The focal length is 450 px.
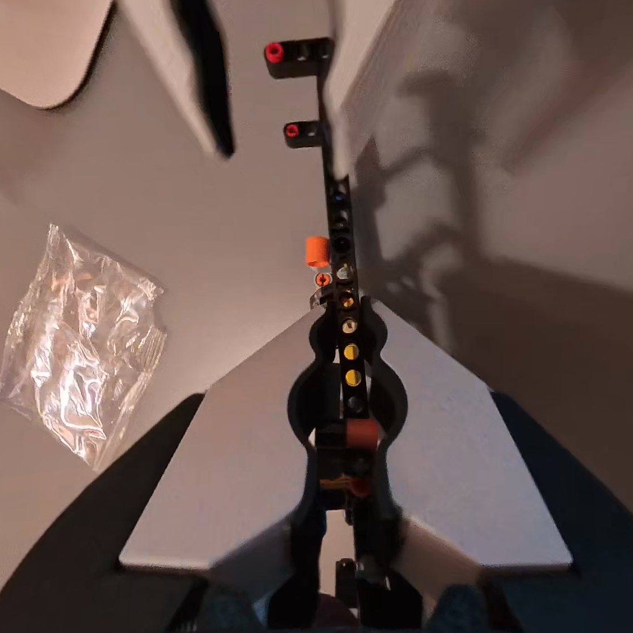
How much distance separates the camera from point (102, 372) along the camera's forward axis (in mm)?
259

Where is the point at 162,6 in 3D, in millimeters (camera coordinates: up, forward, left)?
(58, 95, 29)

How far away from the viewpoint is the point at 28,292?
27.5cm

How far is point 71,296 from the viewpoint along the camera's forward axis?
0.874ft

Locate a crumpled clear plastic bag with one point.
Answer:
(77, 339)

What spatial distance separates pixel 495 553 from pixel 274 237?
0.614ft

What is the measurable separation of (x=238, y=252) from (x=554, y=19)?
0.168m

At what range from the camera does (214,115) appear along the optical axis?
0.113 metres

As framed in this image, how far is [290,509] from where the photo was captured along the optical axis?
0.069m

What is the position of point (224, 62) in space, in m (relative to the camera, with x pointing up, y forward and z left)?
(0.057, 0.110, 0.020)

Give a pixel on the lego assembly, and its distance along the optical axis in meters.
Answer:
[348, 339], 0.128 meters

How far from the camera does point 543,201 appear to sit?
0.187 meters

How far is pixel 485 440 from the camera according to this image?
79mm

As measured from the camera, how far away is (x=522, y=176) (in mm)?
190
